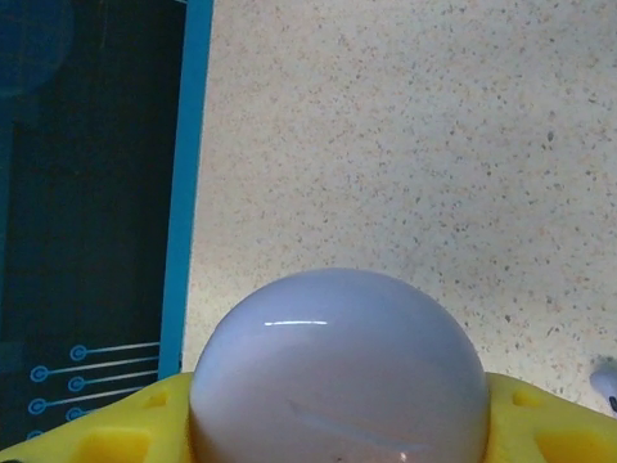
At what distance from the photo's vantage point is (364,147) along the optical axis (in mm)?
376

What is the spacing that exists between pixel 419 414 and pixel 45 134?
0.574 meters

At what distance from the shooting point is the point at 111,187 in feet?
1.958

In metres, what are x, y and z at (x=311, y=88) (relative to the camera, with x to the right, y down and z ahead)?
(0.003, -0.122, 0.424)

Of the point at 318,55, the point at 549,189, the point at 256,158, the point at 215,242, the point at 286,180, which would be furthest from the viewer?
the point at 215,242

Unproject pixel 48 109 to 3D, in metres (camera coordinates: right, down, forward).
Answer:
(-0.278, -0.130, 0.546)

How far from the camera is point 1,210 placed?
530mm

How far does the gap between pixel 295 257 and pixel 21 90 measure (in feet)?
1.128

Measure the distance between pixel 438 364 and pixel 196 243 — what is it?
51.5cm

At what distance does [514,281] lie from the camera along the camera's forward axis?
0.282 m

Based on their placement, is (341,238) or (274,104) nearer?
(341,238)

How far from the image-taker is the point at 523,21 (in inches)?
11.09

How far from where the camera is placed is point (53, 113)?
549mm

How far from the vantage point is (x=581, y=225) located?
10.04 inches

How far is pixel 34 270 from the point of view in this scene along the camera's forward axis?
1.820 feet

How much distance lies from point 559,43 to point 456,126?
0.247 feet

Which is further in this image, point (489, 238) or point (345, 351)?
point (489, 238)

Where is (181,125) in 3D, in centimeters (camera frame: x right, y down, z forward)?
(-15.5, -13.1, 62.6)

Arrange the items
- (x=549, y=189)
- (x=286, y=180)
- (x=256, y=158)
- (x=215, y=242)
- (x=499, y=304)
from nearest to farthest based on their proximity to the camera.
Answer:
(x=549, y=189), (x=499, y=304), (x=286, y=180), (x=256, y=158), (x=215, y=242)

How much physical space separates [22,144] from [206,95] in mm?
196

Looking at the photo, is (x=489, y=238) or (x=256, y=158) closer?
(x=489, y=238)

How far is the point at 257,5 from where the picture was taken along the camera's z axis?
0.490m

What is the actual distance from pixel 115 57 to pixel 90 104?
6.3cm
